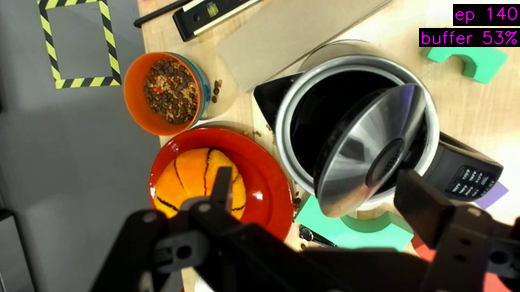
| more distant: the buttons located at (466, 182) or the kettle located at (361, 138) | The buttons. |
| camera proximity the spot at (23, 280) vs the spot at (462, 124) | The spot at (462, 124). |
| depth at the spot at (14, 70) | 177 centimetres. |
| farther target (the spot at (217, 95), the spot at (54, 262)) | The spot at (54, 262). |
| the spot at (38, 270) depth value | 220 centimetres. |
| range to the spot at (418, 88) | 18 centimetres. |
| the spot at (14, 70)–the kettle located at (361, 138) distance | 224 centimetres. |
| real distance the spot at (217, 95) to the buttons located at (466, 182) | 35 centimetres. |
